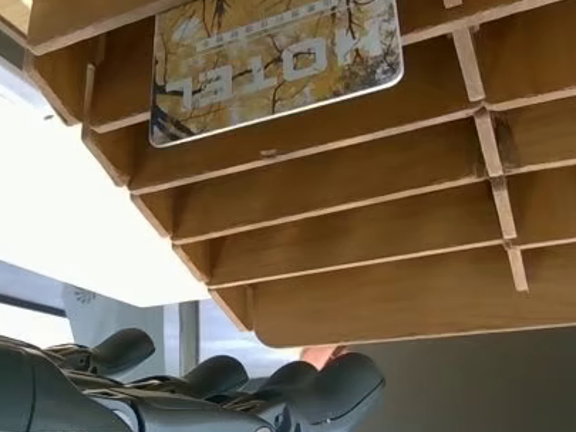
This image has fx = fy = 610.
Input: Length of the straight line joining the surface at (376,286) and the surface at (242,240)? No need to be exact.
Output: 2 inches
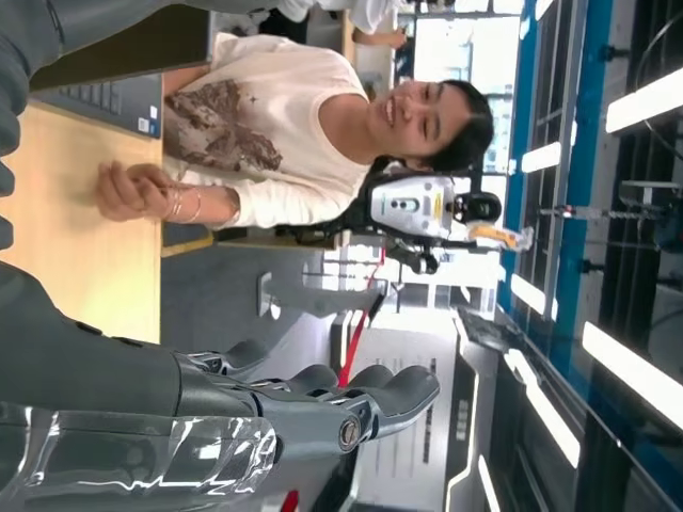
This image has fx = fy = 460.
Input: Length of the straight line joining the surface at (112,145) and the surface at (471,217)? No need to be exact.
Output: 75 inches
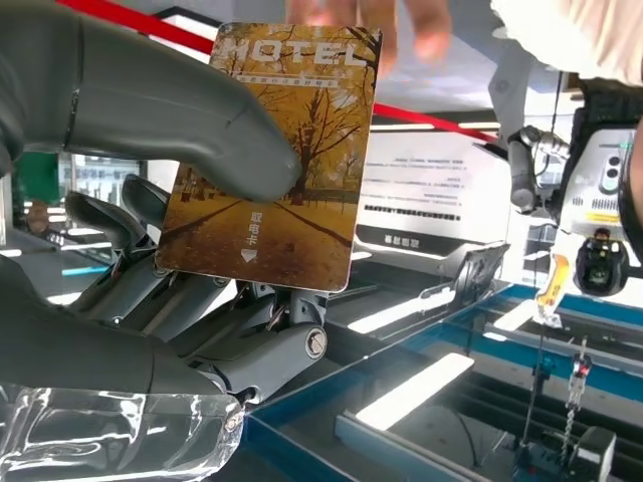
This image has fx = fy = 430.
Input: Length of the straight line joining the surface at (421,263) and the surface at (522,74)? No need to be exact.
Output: 124 inches
